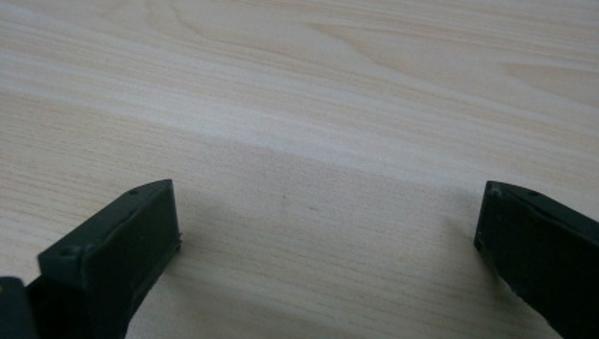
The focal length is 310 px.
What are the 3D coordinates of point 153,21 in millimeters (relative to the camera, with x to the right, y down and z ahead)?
(-69, -70, 145)

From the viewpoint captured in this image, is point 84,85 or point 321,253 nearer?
point 321,253

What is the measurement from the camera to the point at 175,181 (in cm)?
10.8

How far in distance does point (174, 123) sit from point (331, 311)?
0.287 ft

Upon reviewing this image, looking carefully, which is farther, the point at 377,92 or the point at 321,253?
the point at 377,92

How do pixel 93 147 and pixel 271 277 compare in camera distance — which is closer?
pixel 271 277

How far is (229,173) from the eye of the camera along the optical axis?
0.357ft

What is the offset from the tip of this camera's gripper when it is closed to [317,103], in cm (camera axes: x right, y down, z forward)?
(-0.2, -3.3, 1.0)

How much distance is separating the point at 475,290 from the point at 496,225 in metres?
0.027

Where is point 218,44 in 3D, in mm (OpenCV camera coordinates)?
(-36, -56, 138)

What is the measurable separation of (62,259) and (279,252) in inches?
2.26

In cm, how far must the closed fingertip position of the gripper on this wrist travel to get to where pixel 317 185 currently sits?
0.6

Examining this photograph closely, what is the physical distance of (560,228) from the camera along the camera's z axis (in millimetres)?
62

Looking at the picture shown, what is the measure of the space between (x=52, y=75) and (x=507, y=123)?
0.616ft

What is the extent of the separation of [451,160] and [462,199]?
0.015 metres

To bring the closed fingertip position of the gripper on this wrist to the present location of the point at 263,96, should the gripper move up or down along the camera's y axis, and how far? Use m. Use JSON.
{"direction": "up", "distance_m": 0.036}

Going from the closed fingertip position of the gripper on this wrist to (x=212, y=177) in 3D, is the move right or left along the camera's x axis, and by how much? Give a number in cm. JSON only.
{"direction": "left", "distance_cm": 3.9}

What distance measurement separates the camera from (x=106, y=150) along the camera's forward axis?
0.113m

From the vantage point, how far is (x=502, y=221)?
0.076 m

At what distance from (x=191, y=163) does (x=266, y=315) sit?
58mm

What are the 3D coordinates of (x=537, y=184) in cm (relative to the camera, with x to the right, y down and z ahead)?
(8.4, 0.5, 10.8)

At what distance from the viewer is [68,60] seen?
134 mm

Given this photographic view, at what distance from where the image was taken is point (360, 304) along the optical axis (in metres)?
0.090

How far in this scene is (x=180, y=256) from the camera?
0.096m

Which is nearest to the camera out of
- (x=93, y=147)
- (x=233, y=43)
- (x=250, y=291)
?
(x=250, y=291)

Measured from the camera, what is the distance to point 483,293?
0.092 meters

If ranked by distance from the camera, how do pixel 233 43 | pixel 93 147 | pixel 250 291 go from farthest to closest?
pixel 233 43 > pixel 93 147 > pixel 250 291
